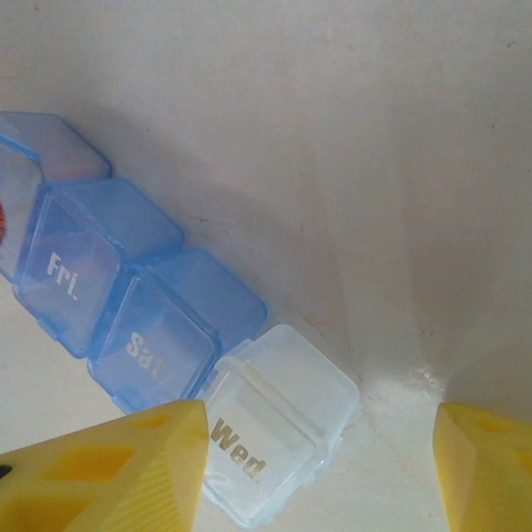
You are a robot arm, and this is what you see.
In relation to the translucent blue plastic compartment box at (90, 229), is the pill box at (279, 403) right or left in the image? right
Toward the pill box at (279, 403) in the image: is the translucent blue plastic compartment box at (90, 229) moved up or down? down
